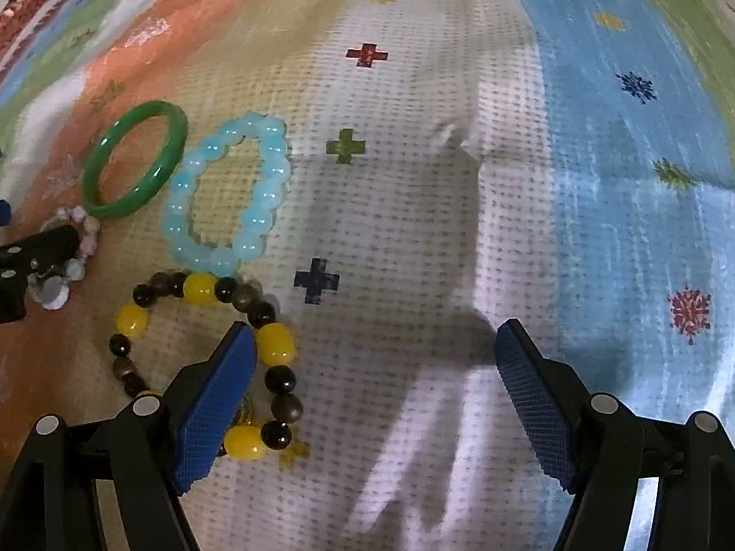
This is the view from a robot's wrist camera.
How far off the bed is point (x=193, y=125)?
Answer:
0.0 inches
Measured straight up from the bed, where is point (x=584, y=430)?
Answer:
1.6 inches
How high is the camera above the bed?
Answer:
4.9 inches
